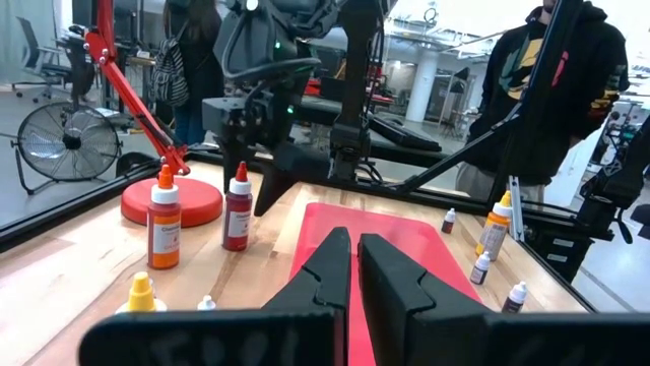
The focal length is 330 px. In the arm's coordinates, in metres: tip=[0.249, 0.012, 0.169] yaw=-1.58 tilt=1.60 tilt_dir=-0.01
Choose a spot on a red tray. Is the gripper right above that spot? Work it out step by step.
Red tray: pixel (411, 234)
Going straight down, the gripper lands: below the image
Offset right in the image ≈ 0.145 m
Offset up in the image ≈ 0.349 m
Image right, in the arm's axes = (cos(yaw), sin(yaw)) = (cos(-1.58), sin(-1.58)) = (-0.009, -1.000)
Image up, in the arm's axes = (-sin(yaw), cos(yaw)) = (1.000, -0.009)
Move = offset right × image right + offset up × image up = 0.145 × (-0.009, -1.000) + 0.349 × (1.000, -0.009) = (0.348, -0.148) m
Target = tip + move = (0.249, 0.012) + (0.348, -0.148) = (0.597, -0.136) m
Length of the move = √(0.348² + (-0.148)²) = 0.378 m
Lined up (within 0.02 m)? 0.378 ≥ 0.02, so no
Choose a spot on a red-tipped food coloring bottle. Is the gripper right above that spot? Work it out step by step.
Red-tipped food coloring bottle: pixel (238, 196)
Going straight down, the gripper lands: below the image
Offset right in the image ≈ -0.107 m
Offset up in the image ≈ 0.297 m
Image right, in the arm's axes = (cos(yaw), sin(yaw)) = (cos(-1.58), sin(-1.58)) = (-0.009, -1.000)
Image up, in the arm's axes = (-sin(yaw), cos(yaw)) = (1.000, -0.009)
Move = offset right × image right + offset up × image up = -0.107 × (-0.009, -1.000) + 0.297 × (1.000, -0.009) = (0.298, 0.104) m
Target = tip + move = (0.249, 0.012) + (0.298, 0.104) = (0.547, 0.116) m
Length of the move = √(0.298² + 0.104²) = 0.316 m
Lined up (within 0.02 m)? 0.316 ≥ 0.02, so no
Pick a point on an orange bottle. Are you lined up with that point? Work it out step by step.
Orange bottle: pixel (164, 214)
Going straight down, the gripper lands: below the image
Offset right in the image ≈ -0.174 m
Offset up in the image ≈ 0.239 m
Image right, in the arm's axes = (cos(yaw), sin(yaw)) = (cos(-1.58), sin(-1.58)) = (-0.009, -1.000)
Image up, in the arm's axes = (-sin(yaw), cos(yaw)) = (1.000, -0.009)
Move = offset right × image right + offset up × image up = -0.174 × (-0.009, -1.000) + 0.239 × (1.000, -0.009) = (0.241, 0.172) m
Target = tip + move = (0.249, 0.012) + (0.241, 0.172) = (0.490, 0.184) m
Length of the move = √(0.241² + 0.172²) = 0.296 m
Lined up (within 0.02 m)? 0.296 ≥ 0.02, so no
